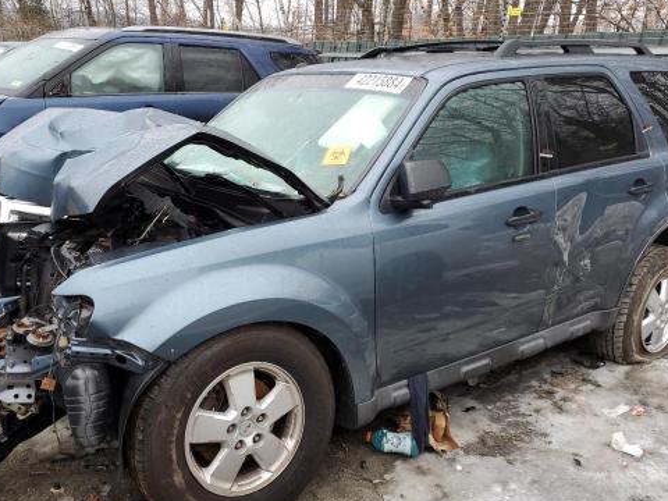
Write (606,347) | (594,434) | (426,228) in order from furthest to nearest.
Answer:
(606,347) → (594,434) → (426,228)

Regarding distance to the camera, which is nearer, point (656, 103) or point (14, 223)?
point (14, 223)

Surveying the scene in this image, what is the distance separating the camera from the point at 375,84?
3086mm

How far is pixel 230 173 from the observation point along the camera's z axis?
9.42 ft

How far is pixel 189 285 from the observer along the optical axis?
7.23 ft

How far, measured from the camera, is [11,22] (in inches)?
1093

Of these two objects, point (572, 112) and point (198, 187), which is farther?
point (572, 112)

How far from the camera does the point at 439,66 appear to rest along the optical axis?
3.09 m

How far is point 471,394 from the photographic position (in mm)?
3712

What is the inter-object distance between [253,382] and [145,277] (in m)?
0.57

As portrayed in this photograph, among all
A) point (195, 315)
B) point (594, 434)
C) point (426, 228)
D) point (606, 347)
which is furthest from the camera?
point (606, 347)

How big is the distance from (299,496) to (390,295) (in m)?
0.94

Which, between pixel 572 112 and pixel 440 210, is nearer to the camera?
pixel 440 210

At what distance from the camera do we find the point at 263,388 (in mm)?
2475

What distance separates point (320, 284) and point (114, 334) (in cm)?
80

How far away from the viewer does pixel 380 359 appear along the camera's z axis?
273cm

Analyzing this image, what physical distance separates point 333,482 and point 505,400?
131 cm

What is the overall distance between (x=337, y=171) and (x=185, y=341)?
1.06 meters

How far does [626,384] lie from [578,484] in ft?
3.98

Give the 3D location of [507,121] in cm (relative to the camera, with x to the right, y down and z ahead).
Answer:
(85, -63, 321)

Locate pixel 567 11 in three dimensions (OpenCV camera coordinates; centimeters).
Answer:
(504, -517, 1436)

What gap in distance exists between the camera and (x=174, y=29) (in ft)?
21.1

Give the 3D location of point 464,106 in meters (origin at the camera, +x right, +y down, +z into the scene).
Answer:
(0.60, -0.67, 3.05)
